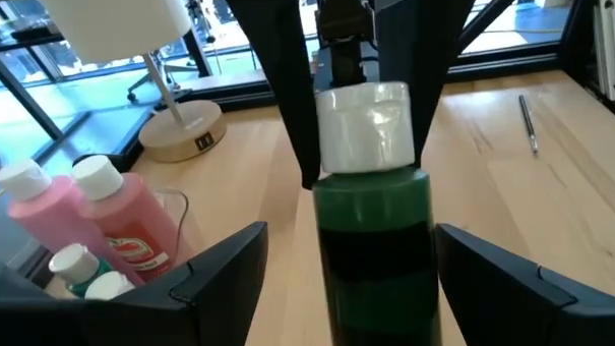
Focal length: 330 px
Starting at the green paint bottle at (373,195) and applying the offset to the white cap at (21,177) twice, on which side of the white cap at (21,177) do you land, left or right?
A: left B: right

A

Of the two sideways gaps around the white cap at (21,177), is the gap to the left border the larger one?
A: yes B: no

B

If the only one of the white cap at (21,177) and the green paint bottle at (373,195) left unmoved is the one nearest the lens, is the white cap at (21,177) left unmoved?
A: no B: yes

A

